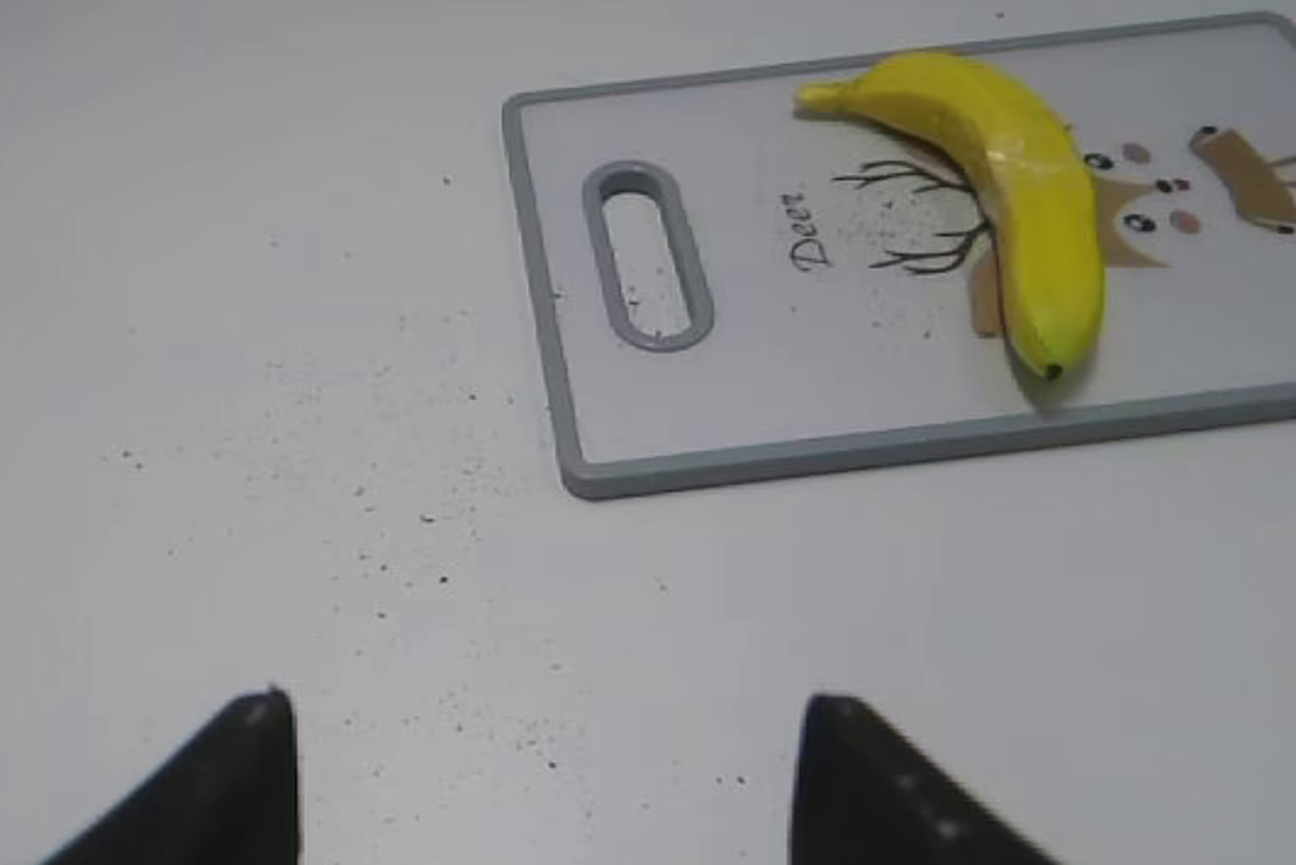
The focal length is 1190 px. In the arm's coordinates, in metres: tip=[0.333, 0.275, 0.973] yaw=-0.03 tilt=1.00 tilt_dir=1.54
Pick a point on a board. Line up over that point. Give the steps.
Board: pixel (712, 442)
Going straight down, the gripper lands: below the picture
Error right in the picture ~ 0.064 m
Error up in the picture ~ 0.212 m
Picture right, in the arm's axes = (cos(yaw), sin(yaw)) = (cos(-0.03), sin(-0.03)) = (1.000, -0.030)
Picture up, in the arm's axes = (-sin(yaw), cos(yaw)) = (0.030, 1.000)
Move = error right * picture right + error up * picture up = 0.064 * (1.000, -0.030) + 0.212 * (0.030, 1.000) = (0.070, 0.210) m
New position = tip + move = (0.333, 0.275) + (0.070, 0.210) = (0.403, 0.485) m
Distance to move = sqrt(0.070**2 + 0.210**2) = 0.221 m
Lined up to begin with (within 0.02 m)? 0.221 >= 0.02, so no
